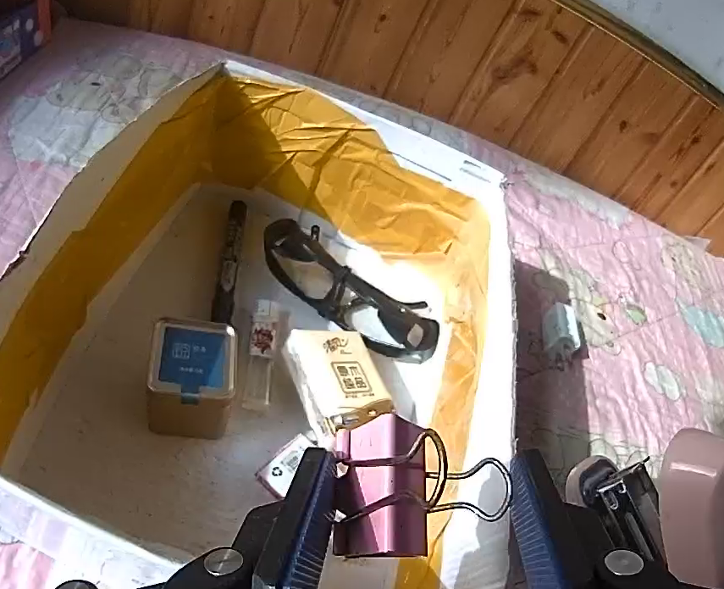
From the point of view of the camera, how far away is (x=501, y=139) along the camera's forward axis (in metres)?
0.67

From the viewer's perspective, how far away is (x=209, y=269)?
1.200 ft

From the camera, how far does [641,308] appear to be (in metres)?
0.54

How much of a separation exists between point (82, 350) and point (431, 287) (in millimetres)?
268

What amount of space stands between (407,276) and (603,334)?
21.8cm

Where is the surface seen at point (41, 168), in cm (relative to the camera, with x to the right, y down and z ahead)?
(-27.6, -11.0, 37.5)

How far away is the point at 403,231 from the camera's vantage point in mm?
409

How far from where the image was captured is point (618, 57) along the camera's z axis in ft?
1.80

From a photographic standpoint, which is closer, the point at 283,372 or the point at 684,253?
the point at 283,372

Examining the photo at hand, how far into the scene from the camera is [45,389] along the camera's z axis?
0.813 feet

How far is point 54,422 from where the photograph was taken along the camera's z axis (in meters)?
0.26

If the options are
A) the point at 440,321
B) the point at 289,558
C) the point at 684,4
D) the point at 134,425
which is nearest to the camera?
the point at 289,558

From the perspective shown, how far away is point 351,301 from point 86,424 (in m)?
0.20

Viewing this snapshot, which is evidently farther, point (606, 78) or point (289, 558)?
point (606, 78)

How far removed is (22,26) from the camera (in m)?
0.42

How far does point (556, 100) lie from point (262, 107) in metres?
0.43

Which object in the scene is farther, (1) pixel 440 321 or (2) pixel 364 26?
(2) pixel 364 26

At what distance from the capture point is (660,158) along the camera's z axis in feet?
2.12

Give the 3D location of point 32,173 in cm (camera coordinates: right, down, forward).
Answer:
(-28.1, -10.5, 36.8)

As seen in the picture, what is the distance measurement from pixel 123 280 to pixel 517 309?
333 mm

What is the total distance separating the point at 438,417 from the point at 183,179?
0.838 feet

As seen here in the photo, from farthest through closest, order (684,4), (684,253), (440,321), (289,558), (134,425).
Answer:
(684,253)
(684,4)
(440,321)
(134,425)
(289,558)

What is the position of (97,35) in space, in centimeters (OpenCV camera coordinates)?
(-33.5, -32.2, 52.8)
